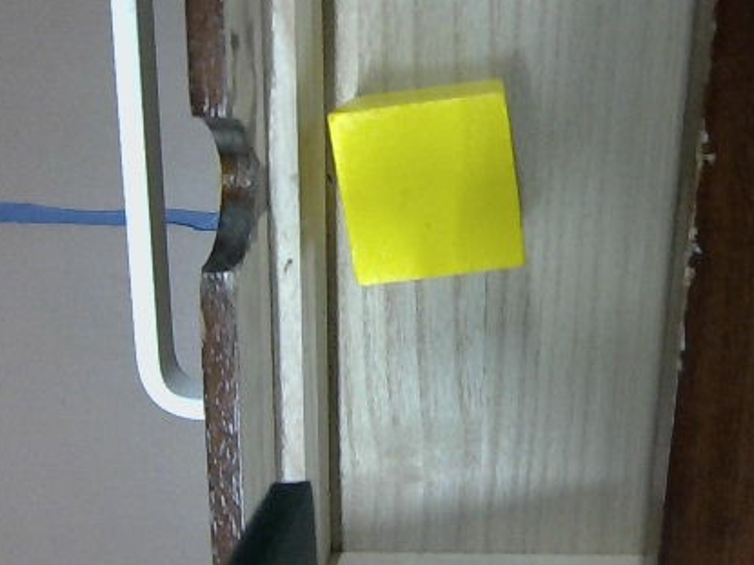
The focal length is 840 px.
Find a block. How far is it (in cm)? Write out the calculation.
Position in the image: (426, 164)
Opposite edges: (340, 194), (515, 172)
Size in the image = √((515 − 340)² + (194 − 172)²) = 176 px
Real size ≈ 4.9 cm
Distance from the camera = focal length × real size / size in the image = 840 × 4.9 / 176 = 23.4 cm
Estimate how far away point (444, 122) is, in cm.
23.0
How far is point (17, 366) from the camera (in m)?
0.42
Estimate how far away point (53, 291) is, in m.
0.41
